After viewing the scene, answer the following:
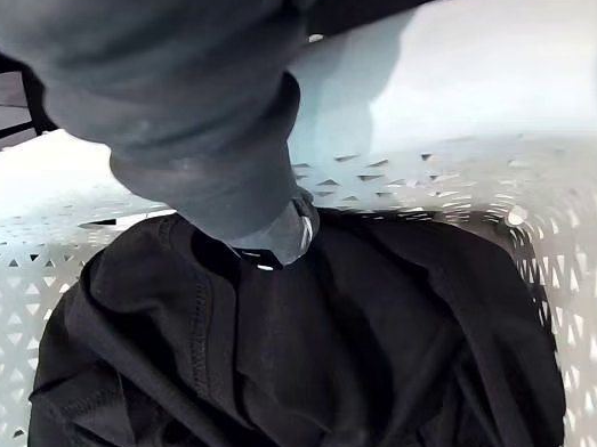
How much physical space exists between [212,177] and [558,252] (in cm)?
11.6

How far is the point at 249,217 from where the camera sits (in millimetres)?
71

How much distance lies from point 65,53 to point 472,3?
55 mm

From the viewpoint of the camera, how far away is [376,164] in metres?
0.075

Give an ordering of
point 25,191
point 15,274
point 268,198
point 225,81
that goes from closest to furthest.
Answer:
point 225,81, point 268,198, point 25,191, point 15,274

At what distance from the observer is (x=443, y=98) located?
0.183 feet

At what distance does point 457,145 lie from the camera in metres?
0.066

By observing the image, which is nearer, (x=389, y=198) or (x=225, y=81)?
(x=225, y=81)

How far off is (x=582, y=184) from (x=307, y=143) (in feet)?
0.234

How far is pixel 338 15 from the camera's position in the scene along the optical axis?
0.201ft

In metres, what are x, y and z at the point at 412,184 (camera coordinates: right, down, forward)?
(0.030, -0.011, 0.092)

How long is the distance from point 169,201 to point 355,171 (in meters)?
0.041

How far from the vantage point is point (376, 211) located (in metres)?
0.131

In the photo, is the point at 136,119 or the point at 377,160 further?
the point at 377,160

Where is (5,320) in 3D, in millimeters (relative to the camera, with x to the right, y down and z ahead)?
(-166, 55, 190)

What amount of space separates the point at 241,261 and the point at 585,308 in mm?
113

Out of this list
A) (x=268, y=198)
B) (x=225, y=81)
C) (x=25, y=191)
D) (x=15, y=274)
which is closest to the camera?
(x=225, y=81)

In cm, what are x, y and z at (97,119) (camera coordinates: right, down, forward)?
(-2.8, -1.5, 4.7)

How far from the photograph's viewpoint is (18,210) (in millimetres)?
111

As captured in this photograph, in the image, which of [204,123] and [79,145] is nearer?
[204,123]

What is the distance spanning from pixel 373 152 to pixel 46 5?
5.3 cm

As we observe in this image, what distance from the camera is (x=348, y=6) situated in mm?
60

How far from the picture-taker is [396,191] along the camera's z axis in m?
0.100
